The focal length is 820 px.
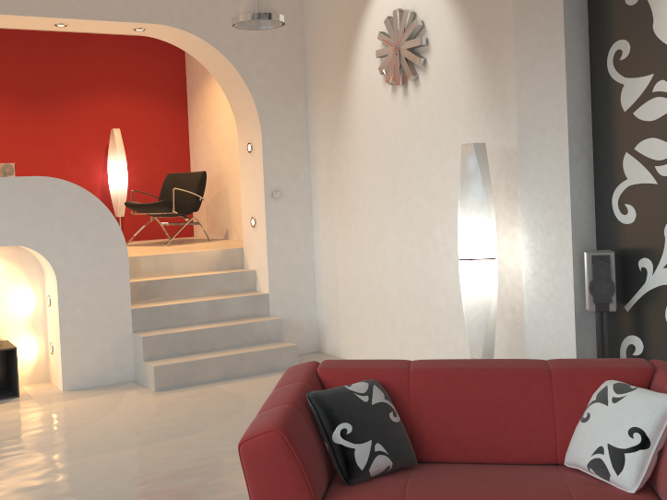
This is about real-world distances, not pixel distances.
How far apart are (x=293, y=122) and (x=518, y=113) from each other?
2.93 meters

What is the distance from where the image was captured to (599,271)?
460 centimetres

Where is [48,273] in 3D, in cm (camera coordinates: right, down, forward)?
(-236, 20, 669)

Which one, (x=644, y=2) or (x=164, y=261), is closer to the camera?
(x=644, y=2)

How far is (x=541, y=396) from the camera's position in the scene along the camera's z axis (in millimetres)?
3499

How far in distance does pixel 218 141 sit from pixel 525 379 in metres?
6.53

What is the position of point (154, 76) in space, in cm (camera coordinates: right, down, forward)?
(-220, -214, 990)

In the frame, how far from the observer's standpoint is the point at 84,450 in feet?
16.4

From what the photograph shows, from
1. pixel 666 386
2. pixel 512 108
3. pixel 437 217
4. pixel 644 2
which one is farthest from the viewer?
pixel 437 217

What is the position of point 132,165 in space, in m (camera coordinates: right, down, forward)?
(-2.45, -1.03, 9.81)

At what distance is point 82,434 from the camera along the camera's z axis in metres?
5.35

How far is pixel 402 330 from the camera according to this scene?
6.63m

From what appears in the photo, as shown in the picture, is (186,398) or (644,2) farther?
(186,398)

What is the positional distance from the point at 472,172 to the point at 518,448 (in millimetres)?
2136

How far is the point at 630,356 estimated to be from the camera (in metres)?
4.78

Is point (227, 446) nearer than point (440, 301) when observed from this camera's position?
Yes

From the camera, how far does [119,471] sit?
181 inches

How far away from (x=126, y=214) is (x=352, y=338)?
12.7ft

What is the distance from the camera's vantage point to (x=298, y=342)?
7679 mm

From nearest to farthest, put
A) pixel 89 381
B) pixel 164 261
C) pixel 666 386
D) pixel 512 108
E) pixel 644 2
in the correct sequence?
pixel 666 386 → pixel 644 2 → pixel 512 108 → pixel 89 381 → pixel 164 261

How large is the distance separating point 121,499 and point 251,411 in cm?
165

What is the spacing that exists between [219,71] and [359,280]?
7.67 feet

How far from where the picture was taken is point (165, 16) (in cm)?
685
